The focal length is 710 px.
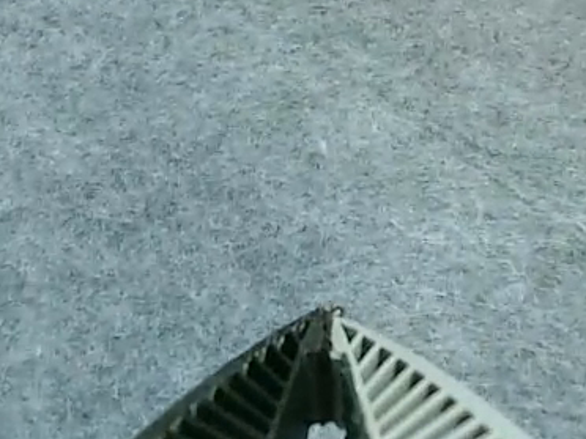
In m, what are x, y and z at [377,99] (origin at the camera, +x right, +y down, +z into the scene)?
(0.029, -0.041, 0.242)

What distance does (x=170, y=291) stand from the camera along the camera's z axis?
0.217 metres

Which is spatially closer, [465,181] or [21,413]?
[21,413]

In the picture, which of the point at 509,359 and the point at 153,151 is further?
the point at 153,151

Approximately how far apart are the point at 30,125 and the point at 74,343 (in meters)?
0.080

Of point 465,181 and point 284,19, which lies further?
point 284,19

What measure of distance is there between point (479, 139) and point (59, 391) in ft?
0.491

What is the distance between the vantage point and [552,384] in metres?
0.194

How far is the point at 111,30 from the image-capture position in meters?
0.263

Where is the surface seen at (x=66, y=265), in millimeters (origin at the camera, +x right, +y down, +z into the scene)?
(-68, 14, 223)

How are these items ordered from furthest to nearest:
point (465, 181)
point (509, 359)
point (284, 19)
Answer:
point (284, 19) → point (465, 181) → point (509, 359)

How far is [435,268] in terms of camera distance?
213 mm

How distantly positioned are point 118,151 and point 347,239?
8.1cm

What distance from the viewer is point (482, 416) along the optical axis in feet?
0.324

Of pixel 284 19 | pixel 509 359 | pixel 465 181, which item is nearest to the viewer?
pixel 509 359

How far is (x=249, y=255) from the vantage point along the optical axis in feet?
0.721

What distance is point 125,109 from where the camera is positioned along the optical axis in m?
0.248

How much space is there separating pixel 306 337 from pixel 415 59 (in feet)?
0.485

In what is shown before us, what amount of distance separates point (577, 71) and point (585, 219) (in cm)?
5.9

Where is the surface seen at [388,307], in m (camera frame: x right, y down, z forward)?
(0.028, 0.026, 0.209)

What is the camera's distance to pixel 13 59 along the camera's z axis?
260mm

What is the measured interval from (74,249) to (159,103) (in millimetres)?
58

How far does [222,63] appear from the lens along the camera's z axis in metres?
0.253
